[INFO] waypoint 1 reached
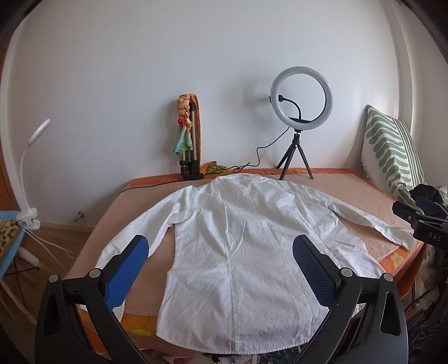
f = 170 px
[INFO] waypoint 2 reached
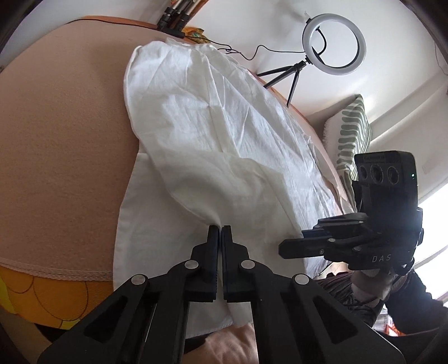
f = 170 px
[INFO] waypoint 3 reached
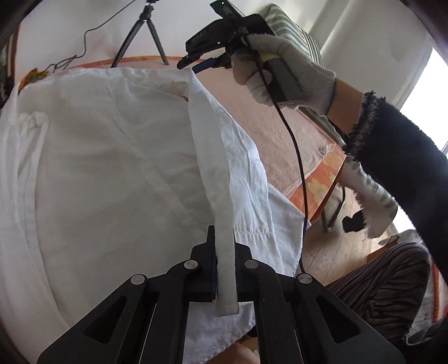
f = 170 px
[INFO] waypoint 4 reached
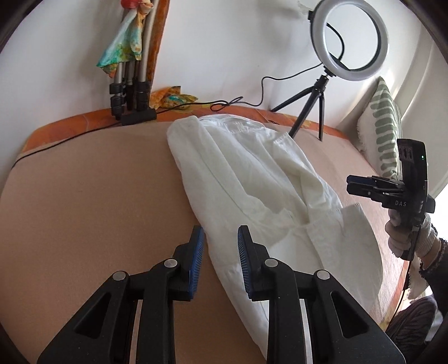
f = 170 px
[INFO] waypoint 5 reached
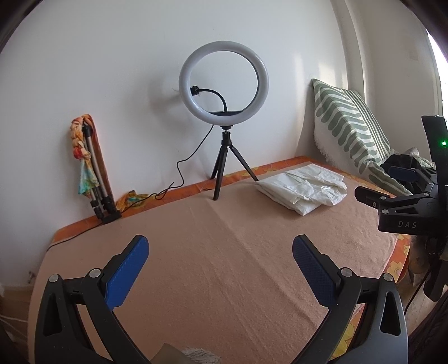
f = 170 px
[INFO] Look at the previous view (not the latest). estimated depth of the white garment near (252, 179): 22.5cm
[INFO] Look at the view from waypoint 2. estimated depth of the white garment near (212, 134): 19.6cm
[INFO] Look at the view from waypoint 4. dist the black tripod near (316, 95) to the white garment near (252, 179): 31.8cm
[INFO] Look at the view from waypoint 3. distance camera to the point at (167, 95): 24.7cm
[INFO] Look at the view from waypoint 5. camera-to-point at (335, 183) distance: 45.0cm
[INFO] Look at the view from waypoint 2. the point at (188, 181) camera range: 13.8cm
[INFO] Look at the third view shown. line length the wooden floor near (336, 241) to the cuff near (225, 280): 96.3cm
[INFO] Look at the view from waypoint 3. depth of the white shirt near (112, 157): 14.6cm
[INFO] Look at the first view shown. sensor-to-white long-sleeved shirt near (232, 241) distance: 37.0cm
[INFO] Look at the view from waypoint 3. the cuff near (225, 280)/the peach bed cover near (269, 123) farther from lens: the peach bed cover
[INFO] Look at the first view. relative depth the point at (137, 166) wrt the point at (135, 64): 20.8cm
